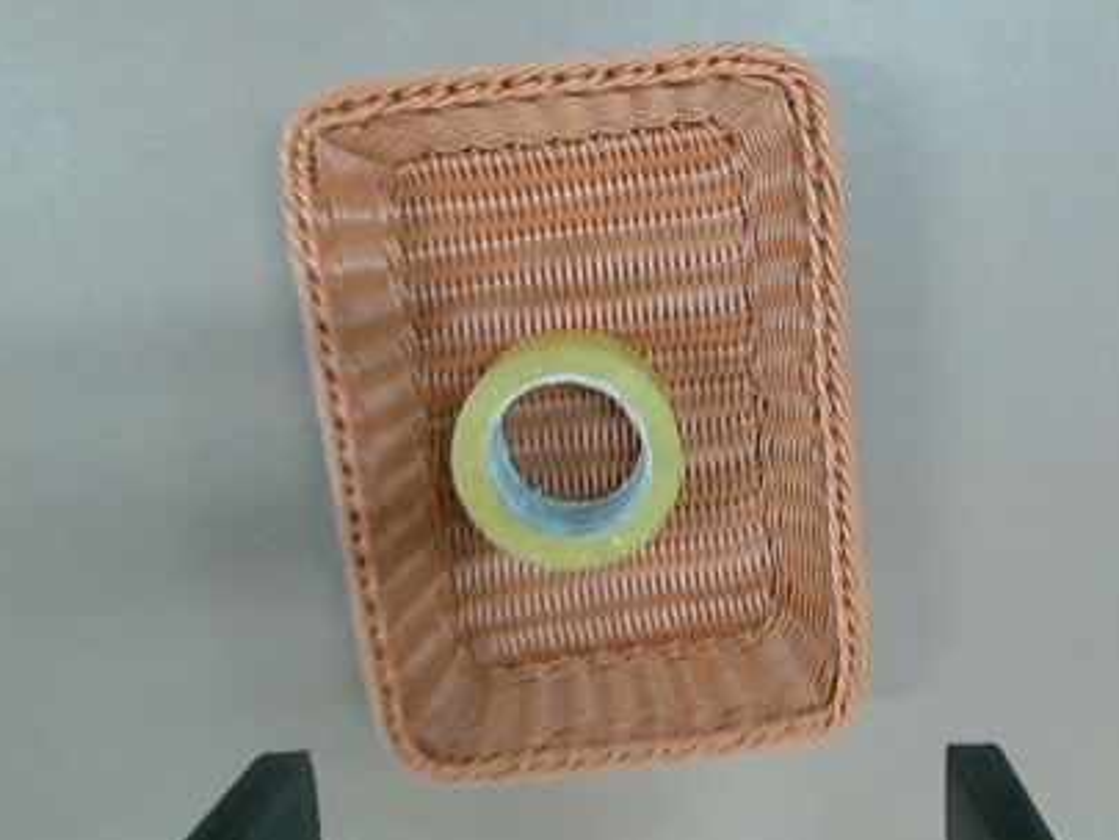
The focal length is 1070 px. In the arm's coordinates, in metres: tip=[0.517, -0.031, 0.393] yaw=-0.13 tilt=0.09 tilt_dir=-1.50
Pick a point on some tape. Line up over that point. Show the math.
Tape: at (551, 531)
Going straight down, the gripper lands at: (660, 339)
Gap right in the image ~ -0.055 m
Gap up in the image ~ -0.088 m
Image right, in the arm's axes = (cos(yaw), sin(yaw)) = (cos(-0.13), sin(-0.13)) = (0.992, -0.130)
Image up, in the arm's axes = (-sin(yaw), cos(yaw)) = (0.130, 0.992)
Move = gap right * image right + gap up * image up = -0.055 * (0.992, -0.130) + (-0.088) * (0.130, 0.992) = (-0.066, -0.080) m
New position = tip + move = (0.517, -0.031) + (-0.066, -0.080) = (0.451, -0.111) m
Distance to move = sqrt((-0.066)**2 + (-0.080)**2) = 0.104 m
Lined up already (within 0.02 m)? 0.104 >= 0.02, so no
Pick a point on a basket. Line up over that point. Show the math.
Basket: at (645, 200)
Going straight down, the gripper lands at: (660, 339)
Gap right in the image ~ -0.006 m
Gap up in the image ~ 0.070 m
Image right, in the arm's axes = (cos(yaw), sin(yaw)) = (cos(-0.13), sin(-0.13)) = (0.992, -0.130)
Image up, in the arm's axes = (-sin(yaw), cos(yaw)) = (0.130, 0.992)
Move = gap right * image right + gap up * image up = -0.006 * (0.992, -0.130) + 0.070 * (0.130, 0.992) = (0.003, 0.070) m
New position = tip + move = (0.517, -0.031) + (0.003, 0.070) = (0.520, 0.039) m
Distance to move = sqrt(0.003**2 + 0.070**2) = 0.070 m
Lined up already (within 0.02 m)? 0.070 >= 0.02, so no
